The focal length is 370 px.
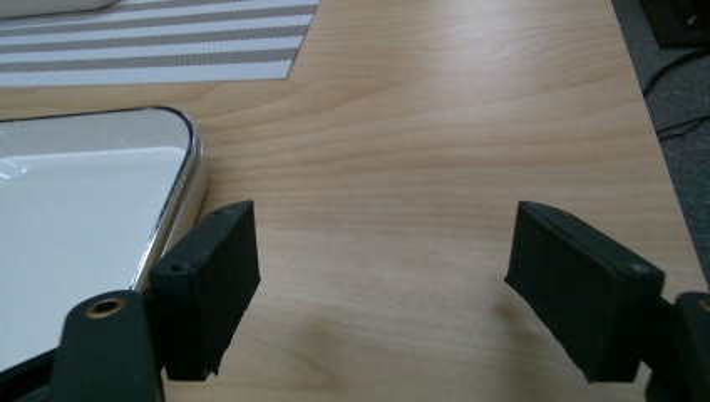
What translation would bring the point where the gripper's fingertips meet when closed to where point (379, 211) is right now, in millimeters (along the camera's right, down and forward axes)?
(1, -2, 25)

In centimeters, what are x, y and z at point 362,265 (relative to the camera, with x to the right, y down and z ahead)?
(0.3, 2.3, 12.7)

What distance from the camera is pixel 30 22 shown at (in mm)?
295

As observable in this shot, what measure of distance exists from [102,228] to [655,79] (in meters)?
1.44

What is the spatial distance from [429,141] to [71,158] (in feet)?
0.58

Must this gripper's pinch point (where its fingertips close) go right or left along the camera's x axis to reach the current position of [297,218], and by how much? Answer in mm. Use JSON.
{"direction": "left", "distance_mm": 31}

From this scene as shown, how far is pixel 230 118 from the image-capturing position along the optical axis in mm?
183

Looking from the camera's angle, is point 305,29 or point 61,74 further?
point 61,74

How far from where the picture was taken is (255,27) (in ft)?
0.74

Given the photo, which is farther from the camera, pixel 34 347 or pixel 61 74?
pixel 61 74

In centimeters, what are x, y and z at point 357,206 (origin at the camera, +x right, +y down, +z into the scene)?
(0.1, 0.2, 14.1)

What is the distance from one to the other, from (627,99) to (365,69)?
114mm

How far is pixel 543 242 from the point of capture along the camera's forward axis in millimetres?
81

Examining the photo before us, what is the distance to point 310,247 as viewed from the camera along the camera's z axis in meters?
0.14

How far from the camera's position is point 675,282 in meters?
0.10

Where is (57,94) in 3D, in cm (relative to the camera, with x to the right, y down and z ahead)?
(-18.6, -6.7, 22.7)

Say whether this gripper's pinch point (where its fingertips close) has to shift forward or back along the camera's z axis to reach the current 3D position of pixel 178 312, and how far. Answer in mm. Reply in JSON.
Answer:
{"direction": "back", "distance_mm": 47}

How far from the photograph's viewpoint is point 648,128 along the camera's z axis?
0.14 meters

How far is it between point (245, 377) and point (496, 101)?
144 mm

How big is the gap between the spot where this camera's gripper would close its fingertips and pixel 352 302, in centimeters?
3.0

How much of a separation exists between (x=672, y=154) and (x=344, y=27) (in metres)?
1.12

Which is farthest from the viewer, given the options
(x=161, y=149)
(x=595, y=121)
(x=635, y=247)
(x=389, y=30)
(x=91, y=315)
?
(x=389, y=30)

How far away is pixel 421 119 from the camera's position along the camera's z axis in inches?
6.25

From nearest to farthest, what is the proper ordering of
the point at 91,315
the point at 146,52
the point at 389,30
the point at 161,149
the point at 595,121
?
1. the point at 91,315
2. the point at 595,121
3. the point at 161,149
4. the point at 389,30
5. the point at 146,52

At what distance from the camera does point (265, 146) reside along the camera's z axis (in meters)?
0.17

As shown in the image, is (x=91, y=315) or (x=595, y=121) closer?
(x=91, y=315)

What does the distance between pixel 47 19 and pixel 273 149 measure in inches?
10.86
